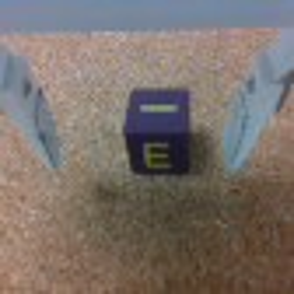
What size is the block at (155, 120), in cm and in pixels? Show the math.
Real size ≈ 4.8 cm
Edges: (155, 89), (155, 173)
Apparent size = 173 - 89 = 84 px
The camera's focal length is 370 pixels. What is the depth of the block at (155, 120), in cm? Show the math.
Distance from the camera = focal length × real size / apparent size = 370 × 4.8 / 84 = 21.1 cm
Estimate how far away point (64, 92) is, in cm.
27.7
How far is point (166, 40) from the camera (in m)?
0.307
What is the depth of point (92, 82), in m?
0.282
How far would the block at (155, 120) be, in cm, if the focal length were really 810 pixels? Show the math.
Distance from the camera = focal length × real size / apparent size = 810 × 4.8 / 84 = 46.3 cm
